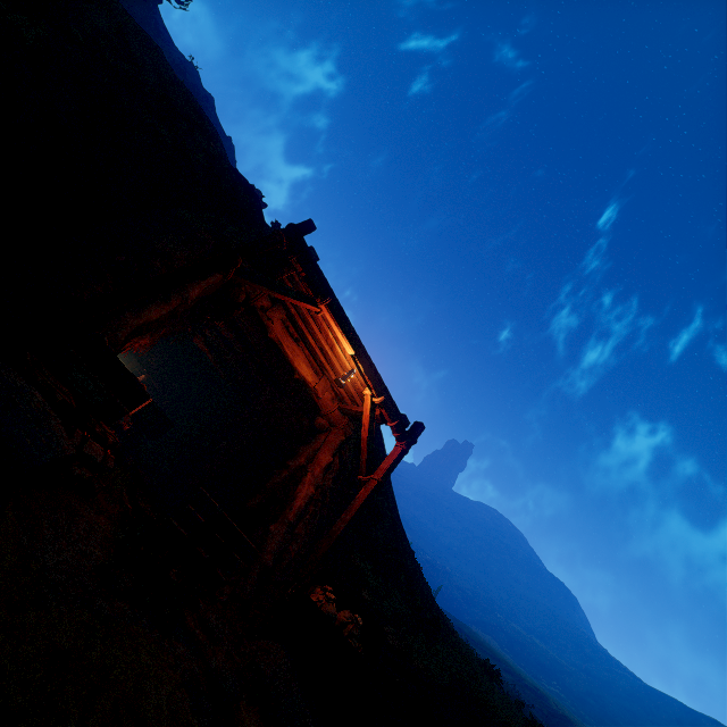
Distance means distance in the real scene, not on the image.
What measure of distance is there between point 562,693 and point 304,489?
94.0 m

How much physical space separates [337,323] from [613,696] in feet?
366

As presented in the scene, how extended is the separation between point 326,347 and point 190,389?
1468cm

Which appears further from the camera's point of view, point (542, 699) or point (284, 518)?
point (542, 699)

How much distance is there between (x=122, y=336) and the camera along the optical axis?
554cm

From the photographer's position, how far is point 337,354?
8.02m

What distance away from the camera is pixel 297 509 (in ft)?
24.5

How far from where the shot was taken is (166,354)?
19.0 m

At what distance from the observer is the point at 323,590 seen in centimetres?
581

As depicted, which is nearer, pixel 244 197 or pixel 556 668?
pixel 244 197

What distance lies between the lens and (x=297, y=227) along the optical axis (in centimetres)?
614

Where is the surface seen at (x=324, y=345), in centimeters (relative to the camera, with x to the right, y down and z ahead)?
(-88, -40, 820)

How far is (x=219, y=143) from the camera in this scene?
12.0 m

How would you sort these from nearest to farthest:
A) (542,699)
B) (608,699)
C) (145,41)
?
(145,41) → (542,699) → (608,699)

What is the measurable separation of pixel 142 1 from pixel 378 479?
131ft

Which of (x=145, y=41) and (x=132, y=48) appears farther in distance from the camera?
(x=145, y=41)

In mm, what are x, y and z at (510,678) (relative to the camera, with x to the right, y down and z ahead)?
(18995, 40704, 46938)

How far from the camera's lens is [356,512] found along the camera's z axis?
22.7ft

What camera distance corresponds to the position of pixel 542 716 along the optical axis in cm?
4106

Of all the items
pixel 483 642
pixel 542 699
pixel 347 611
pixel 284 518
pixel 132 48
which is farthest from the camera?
pixel 483 642

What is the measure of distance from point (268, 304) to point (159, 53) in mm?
8923

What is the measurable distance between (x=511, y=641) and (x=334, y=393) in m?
96.1

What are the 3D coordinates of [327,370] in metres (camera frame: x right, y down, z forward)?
(-0.87, 0.18, 8.82)
